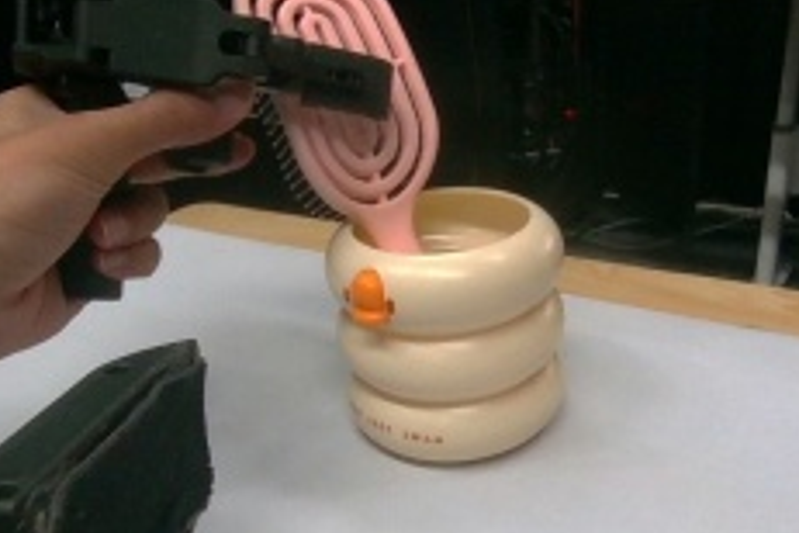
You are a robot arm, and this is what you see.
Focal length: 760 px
- How wide is the cream holder, for grasping purposes, in meters? Reply in plain English.
- That'd be about 0.094 m.
